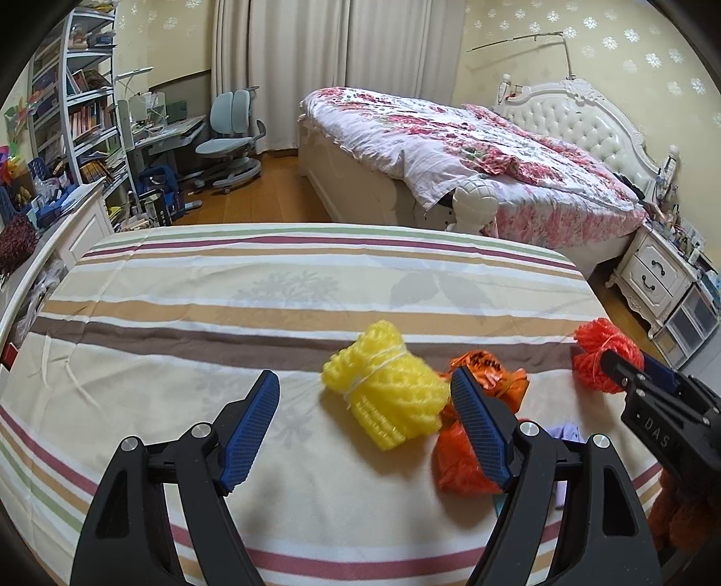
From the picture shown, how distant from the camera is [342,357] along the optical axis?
0.484 ft

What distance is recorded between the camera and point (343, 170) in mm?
1135

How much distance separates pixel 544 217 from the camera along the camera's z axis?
0.611 m

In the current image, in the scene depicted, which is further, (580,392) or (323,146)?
(323,146)

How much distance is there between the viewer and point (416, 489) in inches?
5.08

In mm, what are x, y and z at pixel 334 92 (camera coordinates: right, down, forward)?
(-188, -1301, 1335)

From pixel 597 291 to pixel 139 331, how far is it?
1990mm

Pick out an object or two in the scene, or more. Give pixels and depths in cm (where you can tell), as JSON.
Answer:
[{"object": "cluttered desk", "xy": [171, 131], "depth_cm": 121.0}, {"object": "tall bookshelf", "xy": [77, 113]}, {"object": "light blue swivel chair", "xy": [221, 114], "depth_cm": 159.0}, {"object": "striped cloth", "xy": [225, 307], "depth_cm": 21.4}]

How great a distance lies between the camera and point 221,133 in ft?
5.675

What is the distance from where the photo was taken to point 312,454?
0.141 metres

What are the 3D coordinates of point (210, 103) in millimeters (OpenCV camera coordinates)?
(-1365, -1772, 1671)

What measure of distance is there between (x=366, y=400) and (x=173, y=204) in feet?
6.102

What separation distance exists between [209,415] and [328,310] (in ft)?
0.398

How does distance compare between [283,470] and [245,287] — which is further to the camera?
[245,287]

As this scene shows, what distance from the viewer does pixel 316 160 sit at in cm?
155.0

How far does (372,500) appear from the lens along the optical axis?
12.4cm

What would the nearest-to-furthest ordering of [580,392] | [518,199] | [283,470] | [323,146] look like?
1. [283,470]
2. [580,392]
3. [518,199]
4. [323,146]

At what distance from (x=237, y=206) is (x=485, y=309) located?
177.4 cm
